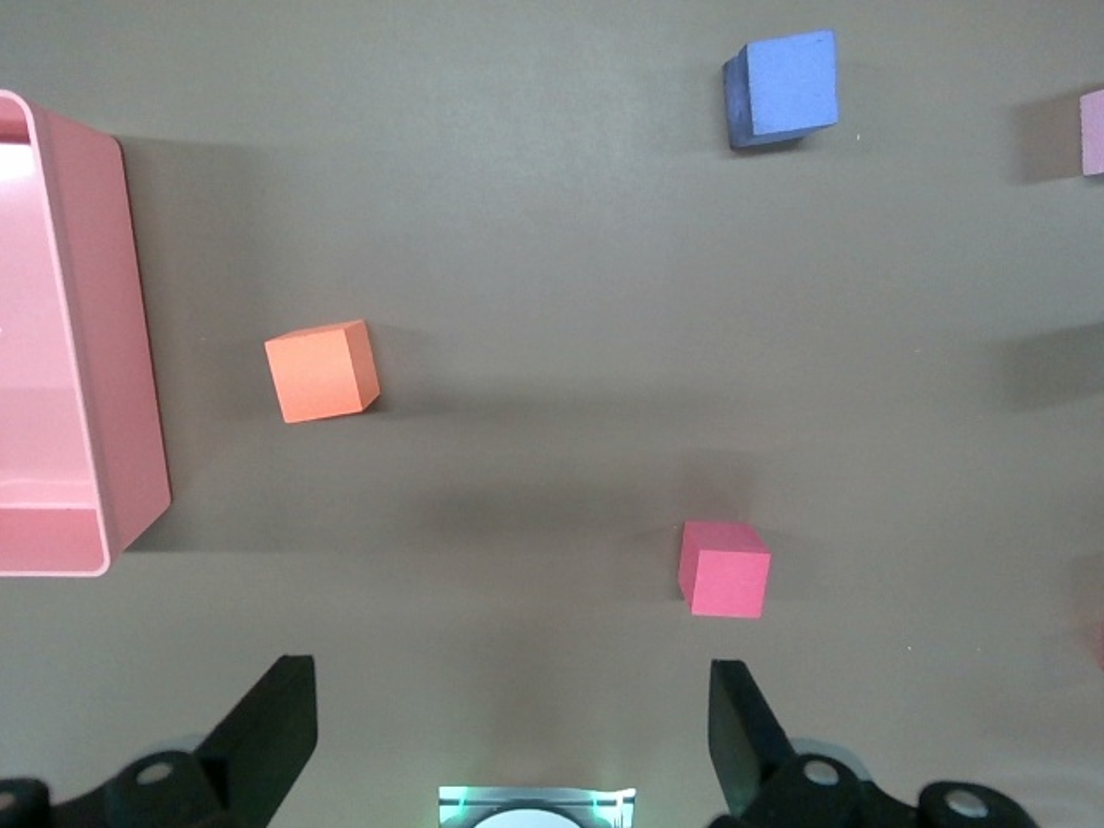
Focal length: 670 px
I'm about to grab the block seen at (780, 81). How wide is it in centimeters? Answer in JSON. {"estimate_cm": 7.4}
